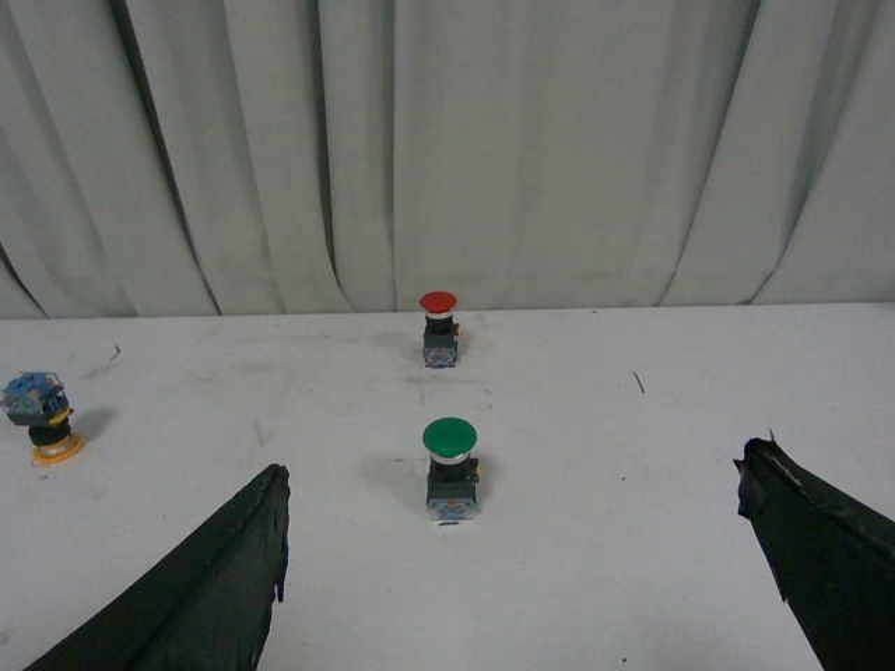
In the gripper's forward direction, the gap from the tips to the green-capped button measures 9.1 inches.
